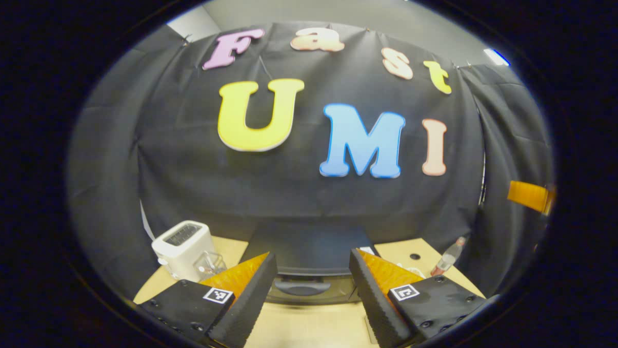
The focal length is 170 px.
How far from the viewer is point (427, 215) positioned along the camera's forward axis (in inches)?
27.47

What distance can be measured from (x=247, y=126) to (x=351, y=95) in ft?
1.488

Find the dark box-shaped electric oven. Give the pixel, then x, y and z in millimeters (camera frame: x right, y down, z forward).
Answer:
(308,248), at (-1, 210, 368)

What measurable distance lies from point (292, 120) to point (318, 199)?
367 millimetres

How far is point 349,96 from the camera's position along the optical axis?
60.7cm

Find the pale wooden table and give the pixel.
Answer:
(308, 330)

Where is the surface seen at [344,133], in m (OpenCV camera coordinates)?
(0.139, -0.181, 0.620)

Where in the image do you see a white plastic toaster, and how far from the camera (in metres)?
(183,248), 0.309 metres

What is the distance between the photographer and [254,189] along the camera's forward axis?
61.5 centimetres

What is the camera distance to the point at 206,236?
1.390 feet

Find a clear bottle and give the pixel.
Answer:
(449, 257)

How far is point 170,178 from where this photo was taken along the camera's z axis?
1.877 feet

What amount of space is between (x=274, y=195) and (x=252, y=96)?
472 mm

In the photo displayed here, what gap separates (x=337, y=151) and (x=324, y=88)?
0.313 metres

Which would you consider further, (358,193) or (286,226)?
(358,193)

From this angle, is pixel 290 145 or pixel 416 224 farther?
pixel 416 224

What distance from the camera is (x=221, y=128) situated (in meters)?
0.565

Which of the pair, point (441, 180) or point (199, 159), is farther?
point (441, 180)

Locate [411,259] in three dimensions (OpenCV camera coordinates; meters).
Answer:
(0.415, 0.384, 0.477)

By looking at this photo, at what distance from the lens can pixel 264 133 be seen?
23.05 inches

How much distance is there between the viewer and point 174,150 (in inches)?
21.66
